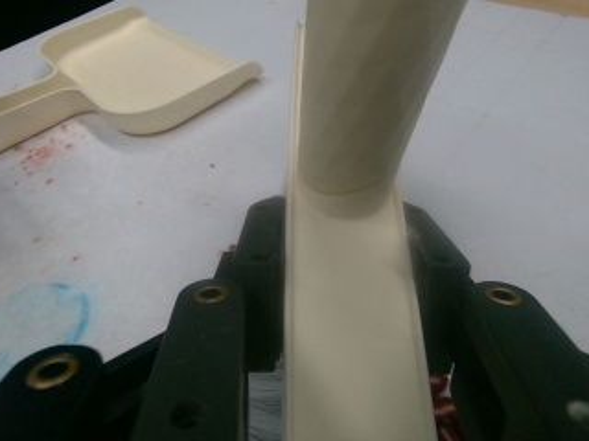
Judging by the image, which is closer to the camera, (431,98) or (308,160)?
(308,160)

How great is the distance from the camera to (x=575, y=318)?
0.487ft

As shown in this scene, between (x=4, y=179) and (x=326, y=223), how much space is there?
234 millimetres

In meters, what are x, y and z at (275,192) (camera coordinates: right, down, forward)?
(-0.010, -0.015, 0.210)

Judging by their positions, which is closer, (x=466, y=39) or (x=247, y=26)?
(x=466, y=39)

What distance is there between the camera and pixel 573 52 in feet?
0.879

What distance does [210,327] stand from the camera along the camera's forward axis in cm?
6.4

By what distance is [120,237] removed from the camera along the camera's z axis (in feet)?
0.657

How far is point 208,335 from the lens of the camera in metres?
0.062

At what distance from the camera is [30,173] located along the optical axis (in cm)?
24.2

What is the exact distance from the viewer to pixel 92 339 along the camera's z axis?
0.542ft

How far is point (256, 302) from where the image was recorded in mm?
79

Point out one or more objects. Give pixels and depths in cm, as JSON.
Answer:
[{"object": "brush", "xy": [354, 304], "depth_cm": 8.1}]

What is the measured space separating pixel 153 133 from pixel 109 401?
0.705 ft

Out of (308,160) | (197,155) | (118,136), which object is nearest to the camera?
(308,160)

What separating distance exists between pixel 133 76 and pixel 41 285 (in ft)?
0.599

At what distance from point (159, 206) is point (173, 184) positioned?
0.017 meters

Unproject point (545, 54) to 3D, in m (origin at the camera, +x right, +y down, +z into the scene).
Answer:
(0.172, -0.114, 0.269)
